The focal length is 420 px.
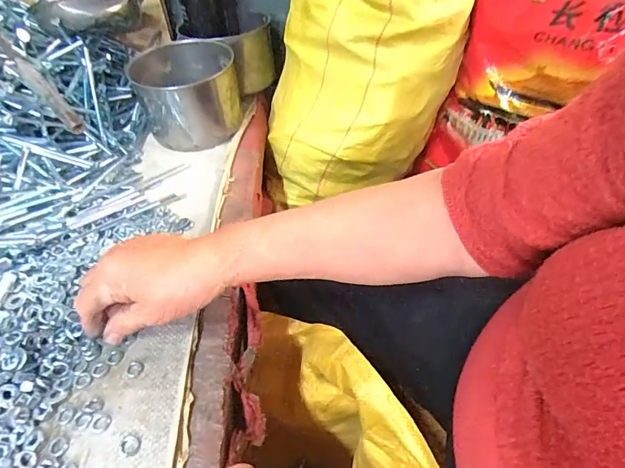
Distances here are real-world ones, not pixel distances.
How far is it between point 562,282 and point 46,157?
20.94 inches

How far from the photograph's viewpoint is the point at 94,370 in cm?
33.8

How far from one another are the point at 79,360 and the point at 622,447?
362 millimetres

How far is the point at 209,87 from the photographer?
0.514m

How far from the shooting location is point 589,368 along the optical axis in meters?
0.187

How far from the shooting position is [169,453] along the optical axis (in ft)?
0.955

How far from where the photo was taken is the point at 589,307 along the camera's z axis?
0.650 feet

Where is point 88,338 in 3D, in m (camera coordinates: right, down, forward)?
(-0.191, 0.089, 0.356)

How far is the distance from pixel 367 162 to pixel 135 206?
0.307 meters

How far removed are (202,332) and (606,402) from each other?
0.287m

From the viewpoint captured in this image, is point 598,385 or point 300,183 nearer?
point 598,385

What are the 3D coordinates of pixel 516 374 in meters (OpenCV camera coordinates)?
(0.129, 0.089, 0.266)

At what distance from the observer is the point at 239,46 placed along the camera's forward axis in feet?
1.902

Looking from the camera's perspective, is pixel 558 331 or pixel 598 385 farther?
pixel 558 331

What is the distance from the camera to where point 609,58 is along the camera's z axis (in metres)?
0.444

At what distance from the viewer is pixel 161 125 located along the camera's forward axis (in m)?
0.550

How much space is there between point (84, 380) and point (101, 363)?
0.017 m

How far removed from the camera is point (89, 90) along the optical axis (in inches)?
20.98

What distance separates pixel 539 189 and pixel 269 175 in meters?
0.424

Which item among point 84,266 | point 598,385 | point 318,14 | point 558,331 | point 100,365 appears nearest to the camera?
point 598,385

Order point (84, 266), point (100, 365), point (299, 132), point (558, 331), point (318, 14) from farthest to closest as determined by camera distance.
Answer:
point (299, 132)
point (318, 14)
point (84, 266)
point (100, 365)
point (558, 331)

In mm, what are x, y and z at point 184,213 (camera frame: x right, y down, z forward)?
(-143, -23, 466)

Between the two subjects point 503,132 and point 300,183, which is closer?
point 503,132
